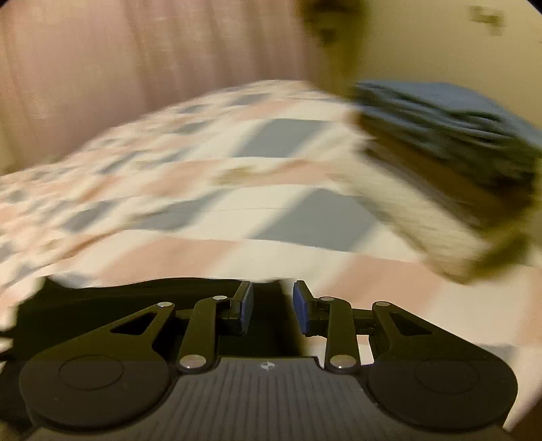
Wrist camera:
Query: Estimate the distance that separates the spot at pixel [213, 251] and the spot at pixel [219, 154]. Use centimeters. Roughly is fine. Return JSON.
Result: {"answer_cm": 19}
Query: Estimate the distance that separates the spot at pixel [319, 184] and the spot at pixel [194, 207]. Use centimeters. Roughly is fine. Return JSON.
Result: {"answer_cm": 15}
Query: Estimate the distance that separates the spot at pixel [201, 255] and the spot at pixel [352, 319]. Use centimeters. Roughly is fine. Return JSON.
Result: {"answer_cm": 19}
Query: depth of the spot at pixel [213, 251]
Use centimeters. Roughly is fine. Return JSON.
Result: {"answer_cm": 25}
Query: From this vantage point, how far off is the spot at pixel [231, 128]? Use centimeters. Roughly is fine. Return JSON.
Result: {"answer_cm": 44}
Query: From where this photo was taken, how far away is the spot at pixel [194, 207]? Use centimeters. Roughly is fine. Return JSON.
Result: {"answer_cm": 30}
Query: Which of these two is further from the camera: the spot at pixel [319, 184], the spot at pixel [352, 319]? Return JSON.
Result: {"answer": "spot at pixel [319, 184]"}
